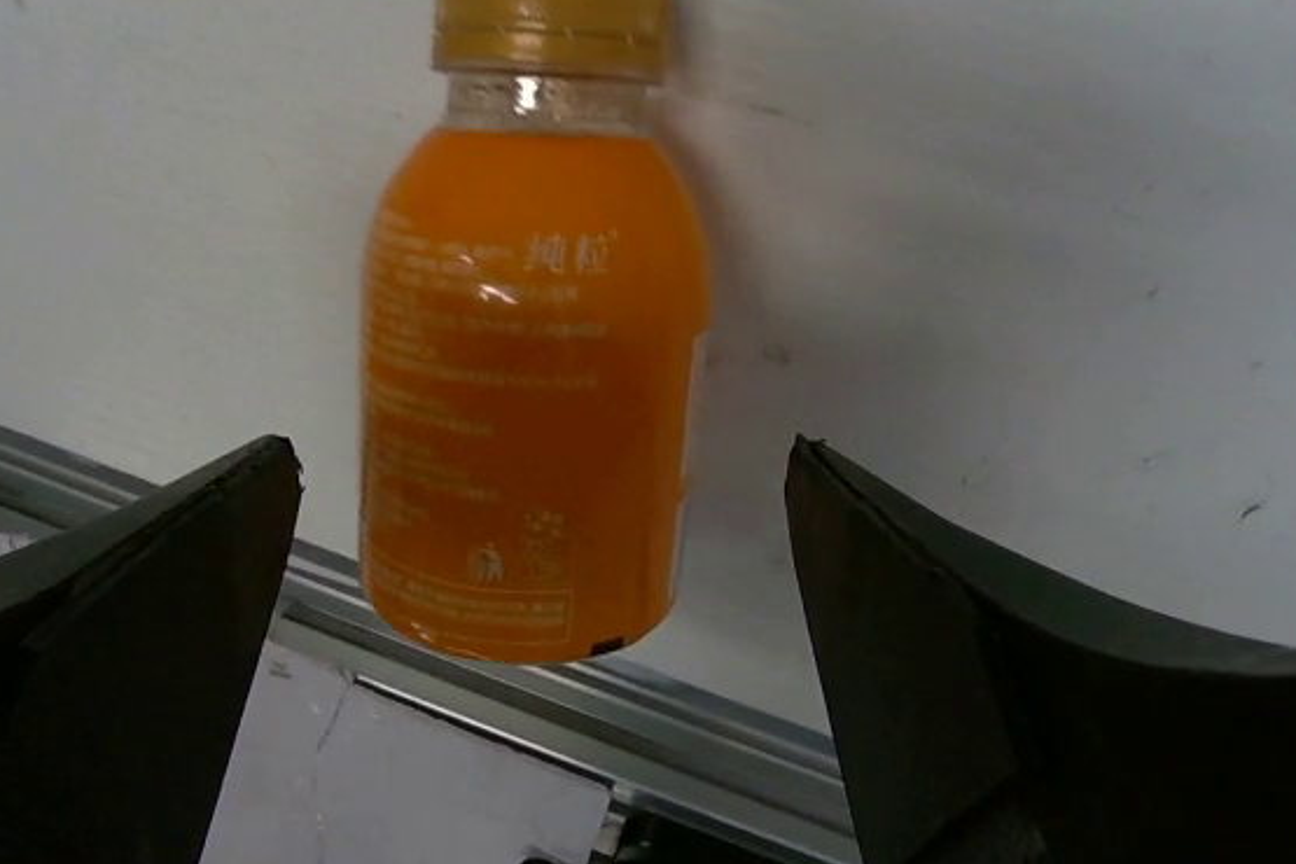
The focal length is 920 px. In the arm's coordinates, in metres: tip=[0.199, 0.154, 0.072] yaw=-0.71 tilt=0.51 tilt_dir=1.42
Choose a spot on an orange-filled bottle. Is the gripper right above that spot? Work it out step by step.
Orange-filled bottle: pixel (535, 302)
Where the gripper would land: (541, 458)
Offset right in the image: about -0.002 m
Offset up in the image: about 0.026 m
Image right, in the arm's axes = (cos(yaw), sin(yaw)) = (cos(-0.71), sin(-0.71)) = (0.758, -0.652)
Image up, in the arm's axes = (-sin(yaw), cos(yaw)) = (0.652, 0.758)
Move = offset right * image right + offset up * image up = -0.002 * (0.758, -0.652) + 0.026 * (0.652, 0.758) = (0.015, 0.021) m
New position = tip + move = (0.199, 0.154) + (0.015, 0.021) = (0.214, 0.175) m
Distance to move = sqrt(0.015^2 + 0.021^2) = 0.026 m
Lined up (within 0.02 m)? 0.026 >= 0.02, so no
